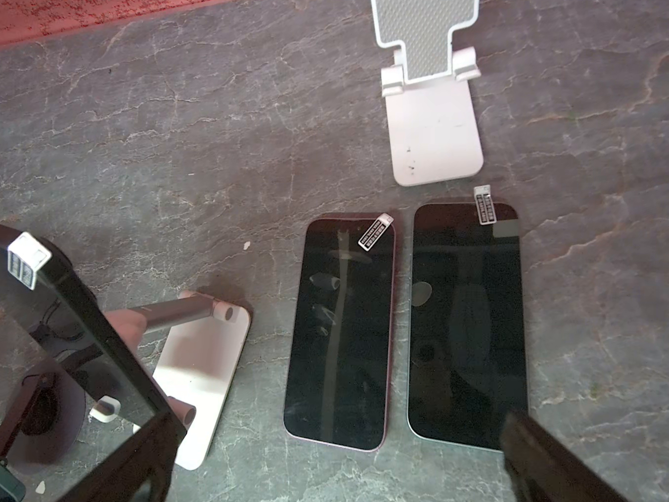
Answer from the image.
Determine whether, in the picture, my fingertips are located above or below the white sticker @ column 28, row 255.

below

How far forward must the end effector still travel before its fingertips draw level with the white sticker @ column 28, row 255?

3.1 centimeters

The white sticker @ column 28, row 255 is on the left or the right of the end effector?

left

